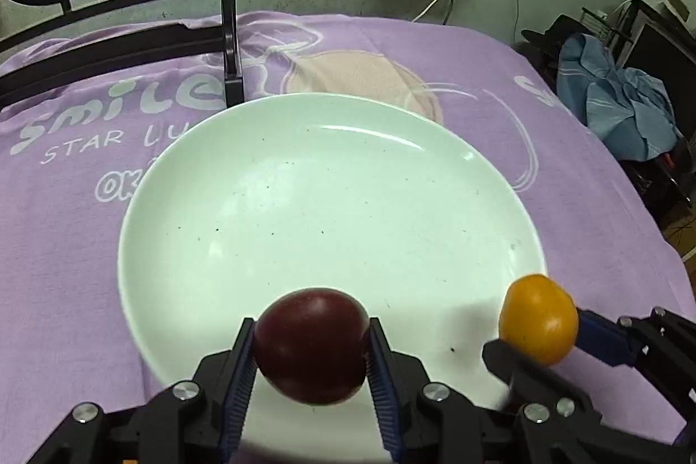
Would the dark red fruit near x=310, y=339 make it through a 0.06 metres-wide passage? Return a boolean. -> true
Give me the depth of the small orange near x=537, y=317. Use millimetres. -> 112
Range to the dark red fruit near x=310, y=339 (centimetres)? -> 9.5
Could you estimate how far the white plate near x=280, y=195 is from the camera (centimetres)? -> 22.8
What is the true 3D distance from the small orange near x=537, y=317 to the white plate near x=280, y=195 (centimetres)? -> 17.1
